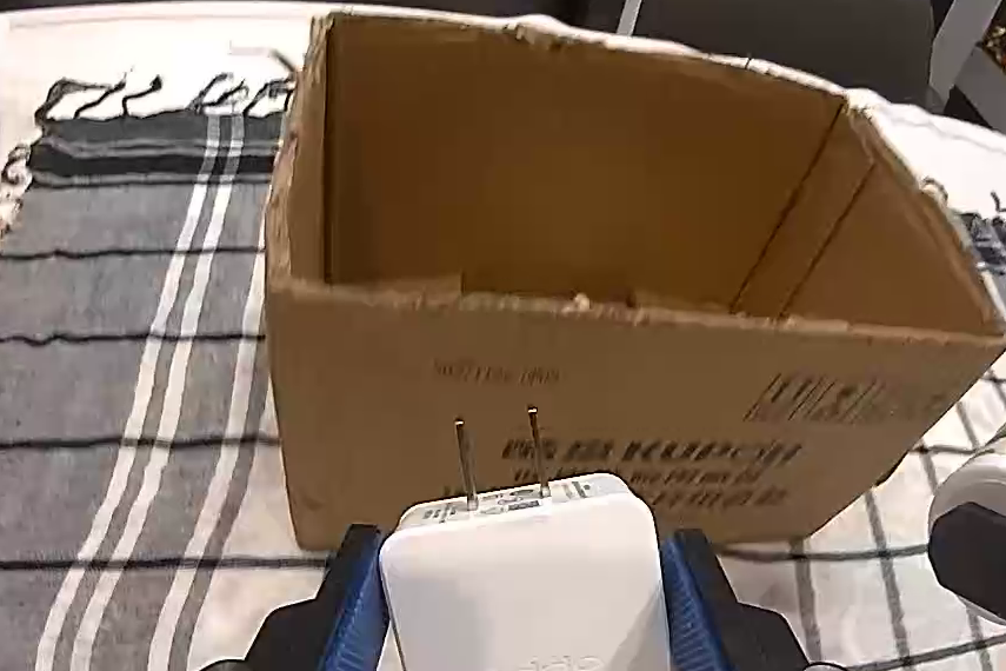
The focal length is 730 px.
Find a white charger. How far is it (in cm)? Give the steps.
Pixel: (523, 596)
Edges: (394, 626), (662, 586)
Span in pixels = √((662 − 394)² + (626 − 586)²) = 271 px
Real span ≈ 4.3 cm
Depth = focal length × real span / span in pixels = 730 × 4.3 / 271 = 11.6 cm
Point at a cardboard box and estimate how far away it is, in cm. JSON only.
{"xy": [693, 257], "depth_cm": 36.1}
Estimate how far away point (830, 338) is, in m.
0.186
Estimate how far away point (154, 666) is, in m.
0.228
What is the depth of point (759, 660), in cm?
8.3
